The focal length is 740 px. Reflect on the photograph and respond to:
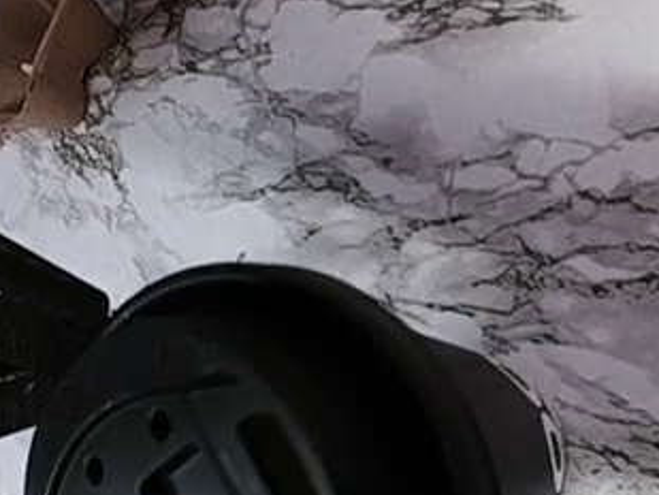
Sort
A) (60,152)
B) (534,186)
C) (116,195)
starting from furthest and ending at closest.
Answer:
(60,152) > (116,195) > (534,186)

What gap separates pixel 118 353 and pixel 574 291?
0.135 metres

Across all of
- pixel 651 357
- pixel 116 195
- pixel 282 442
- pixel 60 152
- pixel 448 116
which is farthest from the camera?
pixel 60 152

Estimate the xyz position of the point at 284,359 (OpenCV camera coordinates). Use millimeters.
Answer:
(-6, 15, 98)

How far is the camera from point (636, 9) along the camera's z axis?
209 mm

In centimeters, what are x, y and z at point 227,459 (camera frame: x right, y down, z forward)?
(-1.4, 2.9, 9.6)

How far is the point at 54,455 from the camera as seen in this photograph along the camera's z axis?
117mm

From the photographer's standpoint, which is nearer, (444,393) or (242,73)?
(444,393)

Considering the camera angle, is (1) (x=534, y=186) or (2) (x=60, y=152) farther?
(2) (x=60, y=152)

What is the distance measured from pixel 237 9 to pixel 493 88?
13.4 cm

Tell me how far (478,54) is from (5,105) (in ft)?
0.870

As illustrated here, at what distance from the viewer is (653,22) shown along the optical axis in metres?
0.205

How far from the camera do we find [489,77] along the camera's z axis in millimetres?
233

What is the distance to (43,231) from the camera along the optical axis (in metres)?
0.356

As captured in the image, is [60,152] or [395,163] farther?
[60,152]

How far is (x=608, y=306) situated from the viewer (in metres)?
0.193

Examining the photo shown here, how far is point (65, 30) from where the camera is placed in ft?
1.079

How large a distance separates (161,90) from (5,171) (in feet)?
0.437

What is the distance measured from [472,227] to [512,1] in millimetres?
80

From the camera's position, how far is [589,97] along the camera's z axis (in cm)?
21.1

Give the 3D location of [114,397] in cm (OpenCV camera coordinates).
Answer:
(-3.4, 2.3, 11.0)

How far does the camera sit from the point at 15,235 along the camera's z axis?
1.222 ft

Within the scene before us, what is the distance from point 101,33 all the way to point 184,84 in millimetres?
74
